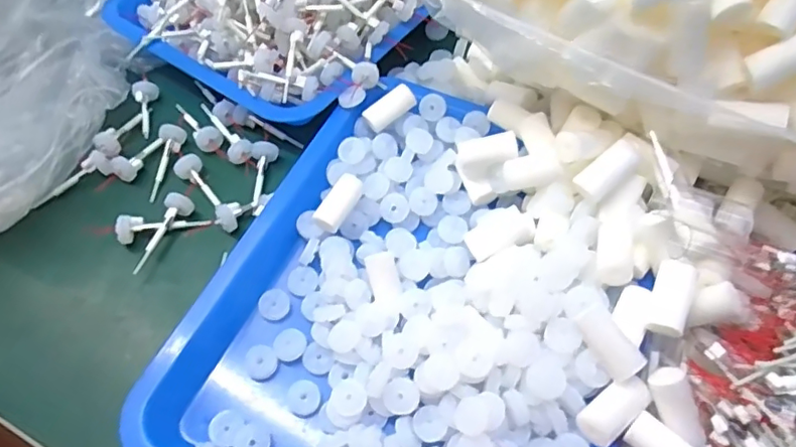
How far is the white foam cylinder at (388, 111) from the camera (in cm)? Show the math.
Endpoints: (368, 124), (411, 91)
Real size ≈ 4.2 cm
Size in the image = sqrt((411 - 368)^2 + (124 - 91)^2) = 54 px
Focal length ≈ 570 px
Distance from the camera = focal length * real size / size in the image = 570 * 4.2 / 54 = 44.3 cm
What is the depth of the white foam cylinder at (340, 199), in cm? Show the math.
Endpoints: (357, 177), (320, 227)
Real size ≈ 4.4 cm
Size in the image = sqrt((357 - 320)^2 + (227 - 177)^2) = 62 px
Distance from the camera = focal length * real size / size in the image = 570 * 4.4 / 62 = 40.5 cm
